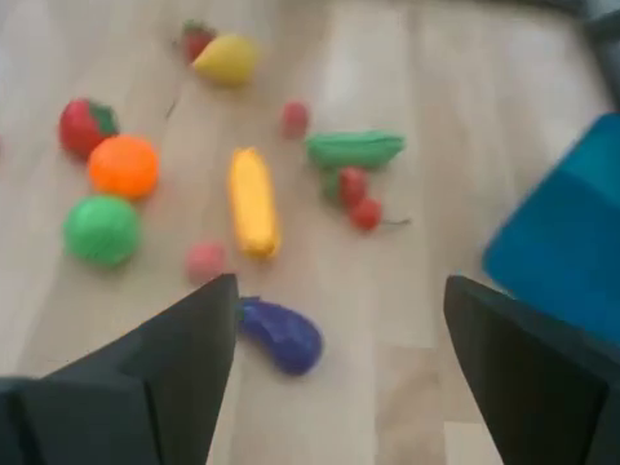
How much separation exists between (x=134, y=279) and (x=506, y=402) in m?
0.276

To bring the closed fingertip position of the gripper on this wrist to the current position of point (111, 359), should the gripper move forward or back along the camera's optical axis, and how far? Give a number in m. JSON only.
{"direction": "back", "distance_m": 0.050}

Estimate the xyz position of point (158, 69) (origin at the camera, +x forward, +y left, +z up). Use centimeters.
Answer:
(41.0, 15.1, 16.2)

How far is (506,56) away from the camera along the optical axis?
1.699 feet

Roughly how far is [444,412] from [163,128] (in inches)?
12.86

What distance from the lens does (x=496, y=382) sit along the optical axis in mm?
85

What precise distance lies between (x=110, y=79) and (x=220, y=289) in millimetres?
379

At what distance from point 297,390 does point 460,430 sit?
0.117m

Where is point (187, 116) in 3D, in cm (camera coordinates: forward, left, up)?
(38.7, 11.4, 10.8)

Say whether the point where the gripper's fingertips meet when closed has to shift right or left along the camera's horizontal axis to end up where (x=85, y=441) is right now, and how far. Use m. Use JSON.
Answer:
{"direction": "left", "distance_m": 0.031}

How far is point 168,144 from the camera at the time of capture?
36.8 cm

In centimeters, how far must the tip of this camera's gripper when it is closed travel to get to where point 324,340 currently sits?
20.7

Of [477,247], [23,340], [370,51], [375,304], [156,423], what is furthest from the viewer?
[370,51]

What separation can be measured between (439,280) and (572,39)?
0.437 meters

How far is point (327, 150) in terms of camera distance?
1.175 feet

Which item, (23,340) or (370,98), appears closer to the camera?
(23,340)

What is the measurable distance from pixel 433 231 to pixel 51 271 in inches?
12.05

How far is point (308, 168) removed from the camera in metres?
0.382

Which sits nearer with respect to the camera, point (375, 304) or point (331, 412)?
point (331, 412)

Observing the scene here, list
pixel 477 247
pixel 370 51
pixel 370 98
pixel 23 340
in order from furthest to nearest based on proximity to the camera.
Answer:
pixel 370 51 > pixel 370 98 > pixel 477 247 > pixel 23 340

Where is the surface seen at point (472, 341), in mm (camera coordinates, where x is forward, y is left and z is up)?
(94, -36, -24)

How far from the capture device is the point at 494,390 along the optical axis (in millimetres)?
86

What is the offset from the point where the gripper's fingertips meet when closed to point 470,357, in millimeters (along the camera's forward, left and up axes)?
(-15, -29, -9)

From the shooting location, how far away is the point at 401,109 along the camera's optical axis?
441 mm

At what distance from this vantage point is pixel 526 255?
0.344 m

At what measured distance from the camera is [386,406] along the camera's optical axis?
292 millimetres

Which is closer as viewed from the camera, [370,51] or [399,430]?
[399,430]
